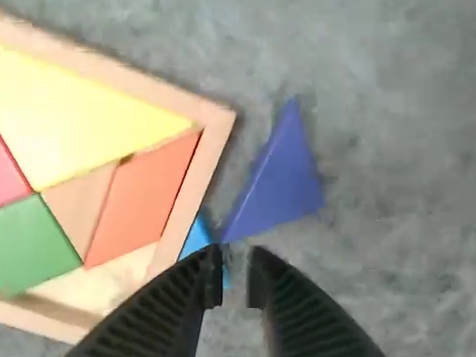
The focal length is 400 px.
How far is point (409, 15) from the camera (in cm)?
16.6
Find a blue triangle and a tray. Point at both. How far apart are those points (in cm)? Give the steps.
Blue triangle: at (277, 180), depth ≈ 17.5 cm
Tray: at (209, 158), depth ≈ 16.8 cm
Offset across the image ≈ 3.1 cm
Depth offset = 17.5 - 16.8 = 0.7 cm
Straight-line distance = √(offset across the image² + depth offset²) = √(3.1² + 0.7²) = 3.2 cm
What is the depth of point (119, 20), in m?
0.159
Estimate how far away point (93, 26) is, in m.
0.159
